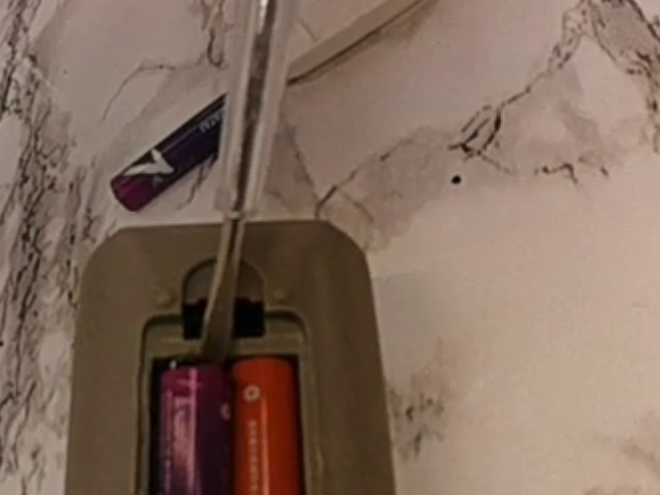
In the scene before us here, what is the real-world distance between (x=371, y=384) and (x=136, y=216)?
0.097 meters

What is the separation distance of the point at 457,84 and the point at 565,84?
25 millimetres

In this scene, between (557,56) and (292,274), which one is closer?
(292,274)

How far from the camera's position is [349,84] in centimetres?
16.3

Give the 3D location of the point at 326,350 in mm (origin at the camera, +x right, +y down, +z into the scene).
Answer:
(-1, 15, 101)

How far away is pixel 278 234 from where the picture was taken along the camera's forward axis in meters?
0.112

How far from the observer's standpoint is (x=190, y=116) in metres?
0.185

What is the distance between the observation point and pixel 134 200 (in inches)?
6.70

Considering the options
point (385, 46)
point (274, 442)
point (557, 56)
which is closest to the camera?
point (274, 442)

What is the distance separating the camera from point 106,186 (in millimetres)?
186

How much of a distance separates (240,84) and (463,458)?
0.069 m

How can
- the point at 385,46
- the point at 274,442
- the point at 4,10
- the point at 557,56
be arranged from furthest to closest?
1. the point at 4,10
2. the point at 385,46
3. the point at 557,56
4. the point at 274,442

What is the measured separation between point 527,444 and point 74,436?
2.82 inches

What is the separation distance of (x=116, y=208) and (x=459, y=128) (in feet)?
0.312

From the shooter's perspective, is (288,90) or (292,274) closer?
(292,274)

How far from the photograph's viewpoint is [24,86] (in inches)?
9.70

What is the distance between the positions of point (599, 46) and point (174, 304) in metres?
0.105

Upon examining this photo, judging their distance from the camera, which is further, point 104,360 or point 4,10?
point 4,10

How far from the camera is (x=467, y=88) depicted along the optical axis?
5.78 inches

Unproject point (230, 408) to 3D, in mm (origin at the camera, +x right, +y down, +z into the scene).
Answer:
(-14, 23, 96)

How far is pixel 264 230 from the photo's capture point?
0.369ft

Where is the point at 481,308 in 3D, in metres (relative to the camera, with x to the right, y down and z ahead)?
(0.028, 0.011, 0.120)

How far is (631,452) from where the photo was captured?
0.097 metres
